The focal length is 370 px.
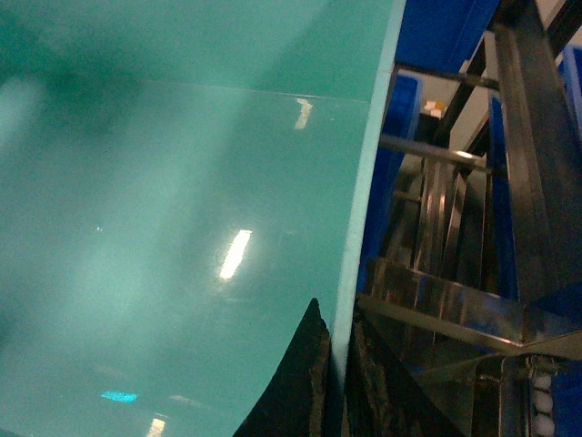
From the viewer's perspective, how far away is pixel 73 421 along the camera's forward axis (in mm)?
171

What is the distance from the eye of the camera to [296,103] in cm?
22.5

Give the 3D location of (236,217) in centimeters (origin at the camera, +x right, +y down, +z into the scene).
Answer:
(-3.5, -0.5, 20.6)

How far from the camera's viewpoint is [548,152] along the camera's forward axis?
44.4cm

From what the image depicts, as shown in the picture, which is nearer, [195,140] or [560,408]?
[195,140]

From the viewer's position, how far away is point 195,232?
0.206 meters

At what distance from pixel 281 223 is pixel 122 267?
0.093m

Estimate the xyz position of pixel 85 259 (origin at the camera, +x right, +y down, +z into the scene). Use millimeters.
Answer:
(-123, 20, 209)

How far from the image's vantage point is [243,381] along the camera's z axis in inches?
6.79

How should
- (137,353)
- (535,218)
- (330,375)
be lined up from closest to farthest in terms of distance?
1. (330,375)
2. (137,353)
3. (535,218)

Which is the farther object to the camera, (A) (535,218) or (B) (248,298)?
(A) (535,218)

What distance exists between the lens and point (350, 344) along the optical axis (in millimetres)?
81

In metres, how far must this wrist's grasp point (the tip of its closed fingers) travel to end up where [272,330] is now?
0.087

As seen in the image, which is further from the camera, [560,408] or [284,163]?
[560,408]

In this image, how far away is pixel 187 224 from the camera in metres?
0.209

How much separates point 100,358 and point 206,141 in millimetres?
135

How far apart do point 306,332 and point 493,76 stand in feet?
2.302

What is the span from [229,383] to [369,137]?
13.6cm

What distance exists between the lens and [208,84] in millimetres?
237

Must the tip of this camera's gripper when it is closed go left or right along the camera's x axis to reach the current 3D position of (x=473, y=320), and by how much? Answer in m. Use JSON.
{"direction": "right", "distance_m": 0.137}

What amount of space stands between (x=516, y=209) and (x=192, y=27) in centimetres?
38.6

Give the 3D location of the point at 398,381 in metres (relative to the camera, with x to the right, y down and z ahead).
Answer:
(0.019, 0.030, 0.070)

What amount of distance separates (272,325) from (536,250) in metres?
0.328

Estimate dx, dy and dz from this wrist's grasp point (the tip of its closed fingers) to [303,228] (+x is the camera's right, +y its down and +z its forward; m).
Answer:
(-0.006, -0.021, 0.096)

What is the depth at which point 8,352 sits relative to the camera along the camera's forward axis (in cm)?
19.0

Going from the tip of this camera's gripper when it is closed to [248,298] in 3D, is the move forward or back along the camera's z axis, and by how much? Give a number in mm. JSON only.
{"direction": "forward", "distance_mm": 87}

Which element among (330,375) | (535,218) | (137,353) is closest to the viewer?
(330,375)
